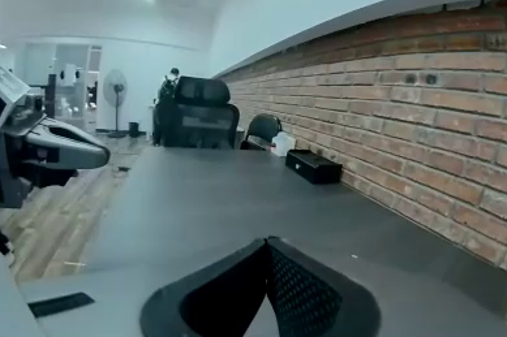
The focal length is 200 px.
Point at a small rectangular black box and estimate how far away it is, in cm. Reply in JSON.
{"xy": [319, 171], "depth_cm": 76.4}
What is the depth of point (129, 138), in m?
3.630
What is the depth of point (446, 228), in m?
0.425
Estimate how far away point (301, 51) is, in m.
1.145
